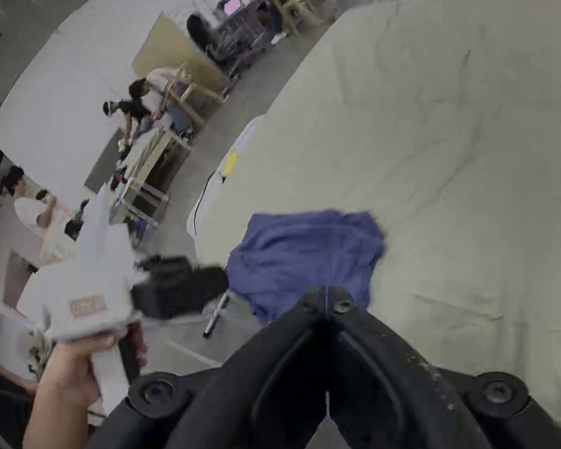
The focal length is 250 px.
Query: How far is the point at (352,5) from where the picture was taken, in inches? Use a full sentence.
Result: Measured from the camera, the point at (352,5) is 83.4 in away.
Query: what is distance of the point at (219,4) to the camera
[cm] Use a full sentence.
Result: The point at (219,4) has a depth from the camera of 301.5 cm.
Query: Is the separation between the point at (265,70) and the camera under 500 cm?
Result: yes
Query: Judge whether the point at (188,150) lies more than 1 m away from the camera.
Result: yes
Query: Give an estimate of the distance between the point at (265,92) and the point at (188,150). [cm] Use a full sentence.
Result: In the real scene, the point at (265,92) and the point at (188,150) are separated by 115.0 cm, point to point.
